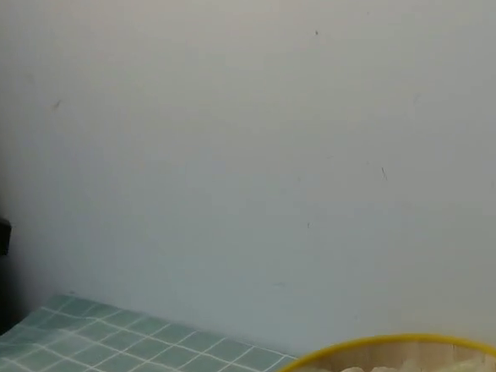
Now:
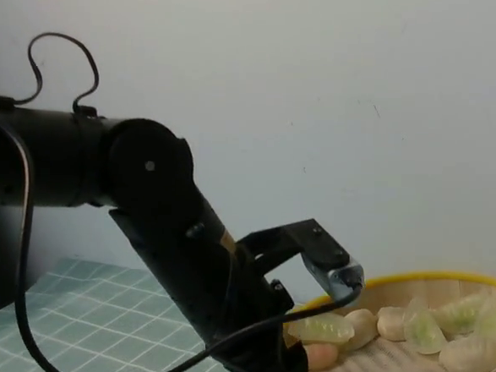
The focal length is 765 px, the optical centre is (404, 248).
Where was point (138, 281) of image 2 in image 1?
[131, 323]
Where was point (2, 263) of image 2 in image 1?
out of view
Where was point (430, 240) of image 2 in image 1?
[428, 303]
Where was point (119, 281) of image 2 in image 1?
[113, 321]
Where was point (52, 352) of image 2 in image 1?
out of view
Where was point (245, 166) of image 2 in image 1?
[250, 217]
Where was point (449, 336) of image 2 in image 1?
out of view
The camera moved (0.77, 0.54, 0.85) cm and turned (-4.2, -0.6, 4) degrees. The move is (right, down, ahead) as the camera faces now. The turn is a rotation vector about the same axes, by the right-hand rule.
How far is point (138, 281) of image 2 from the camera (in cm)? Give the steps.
In image 1: (131, 323)
Lens distortion: small
Corrected for the turn = (131, 323) rotated by (4.2, 0.6, -4) degrees = (145, 285)
Shift in x = 145 - 138 = 7 px, too small to triangulate
Estimated depth ≈ 102.3 cm
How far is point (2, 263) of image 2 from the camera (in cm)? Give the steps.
In image 1: out of view, so can't triangulate
Estimated depth ≈ 117.5 cm
